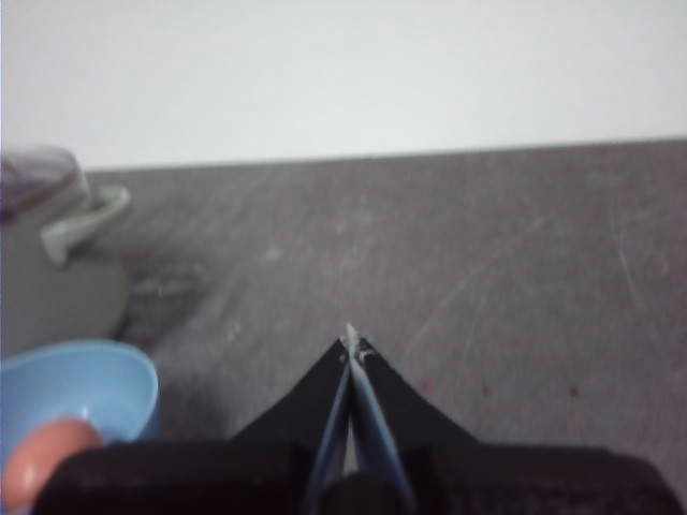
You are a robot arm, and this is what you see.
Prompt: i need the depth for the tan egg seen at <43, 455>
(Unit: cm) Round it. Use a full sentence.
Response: The camera is separated from the tan egg seen at <43, 455> by 24 cm.

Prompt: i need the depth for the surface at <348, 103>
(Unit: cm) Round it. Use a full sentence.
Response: The camera is separated from the surface at <348, 103> by 75 cm.

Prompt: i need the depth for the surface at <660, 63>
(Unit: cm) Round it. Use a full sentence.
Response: The camera is separated from the surface at <660, 63> by 67 cm.

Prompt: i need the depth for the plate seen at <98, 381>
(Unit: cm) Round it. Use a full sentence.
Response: The camera is separated from the plate seen at <98, 381> by 30 cm.

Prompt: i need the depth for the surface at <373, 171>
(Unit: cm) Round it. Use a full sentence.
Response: The camera is separated from the surface at <373, 171> by 70 cm.

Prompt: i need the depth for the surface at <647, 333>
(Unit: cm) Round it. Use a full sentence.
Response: The camera is separated from the surface at <647, 333> by 34 cm.

